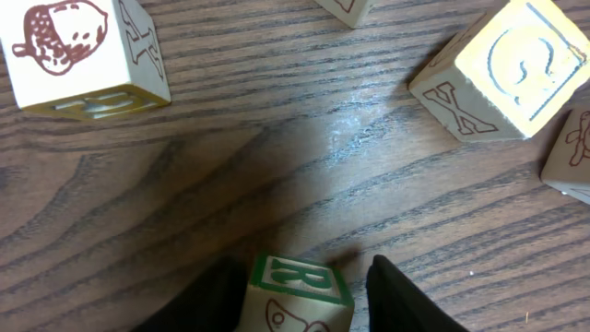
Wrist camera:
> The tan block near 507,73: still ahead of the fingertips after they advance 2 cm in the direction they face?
No.
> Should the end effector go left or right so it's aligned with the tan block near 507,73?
Right.
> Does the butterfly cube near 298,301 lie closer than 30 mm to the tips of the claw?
Yes.
